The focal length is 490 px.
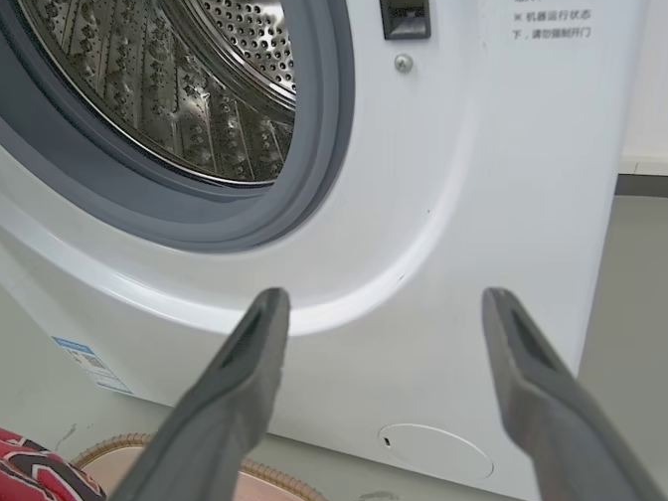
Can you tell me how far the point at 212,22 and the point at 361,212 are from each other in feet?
1.836

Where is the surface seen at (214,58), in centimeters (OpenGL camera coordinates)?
(-17.8, 28.9, -76.2)

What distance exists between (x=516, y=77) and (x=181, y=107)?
579 millimetres

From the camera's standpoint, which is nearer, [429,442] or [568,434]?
[568,434]

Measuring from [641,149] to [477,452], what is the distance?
0.628 m

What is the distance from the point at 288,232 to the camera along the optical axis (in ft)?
1.183

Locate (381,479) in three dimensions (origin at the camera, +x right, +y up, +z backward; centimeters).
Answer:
(5.4, -26.4, -54.6)

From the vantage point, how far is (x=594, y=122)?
0.205 m

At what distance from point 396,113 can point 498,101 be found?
6.3 centimetres

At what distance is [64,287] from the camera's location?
0.523 m

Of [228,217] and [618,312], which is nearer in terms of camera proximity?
[228,217]

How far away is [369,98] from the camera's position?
0.266m

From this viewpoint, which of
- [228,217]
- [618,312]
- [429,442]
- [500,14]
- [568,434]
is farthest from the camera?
[618,312]

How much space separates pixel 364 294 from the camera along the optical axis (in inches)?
14.02

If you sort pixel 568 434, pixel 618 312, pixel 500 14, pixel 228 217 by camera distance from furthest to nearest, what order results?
pixel 618 312 > pixel 228 217 > pixel 500 14 > pixel 568 434

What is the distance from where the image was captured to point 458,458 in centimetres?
45.4

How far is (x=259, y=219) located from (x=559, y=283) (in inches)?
8.11

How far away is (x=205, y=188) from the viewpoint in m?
0.478

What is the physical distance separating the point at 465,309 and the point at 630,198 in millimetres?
685

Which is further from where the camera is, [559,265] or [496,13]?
[559,265]

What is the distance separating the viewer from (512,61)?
0.666ft

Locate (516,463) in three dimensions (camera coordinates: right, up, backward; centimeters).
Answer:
(16.6, -19.5, -42.2)

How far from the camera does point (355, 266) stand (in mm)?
356
